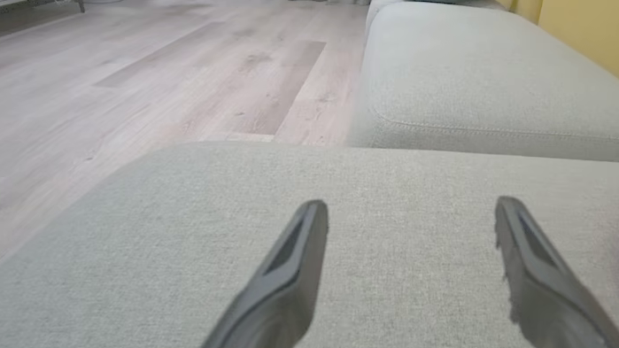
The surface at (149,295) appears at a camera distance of 296mm.
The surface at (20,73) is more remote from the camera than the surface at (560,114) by 1240mm.
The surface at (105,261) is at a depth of 332mm.
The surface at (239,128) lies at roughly 1408mm from the camera.
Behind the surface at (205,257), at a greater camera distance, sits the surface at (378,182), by 74mm.
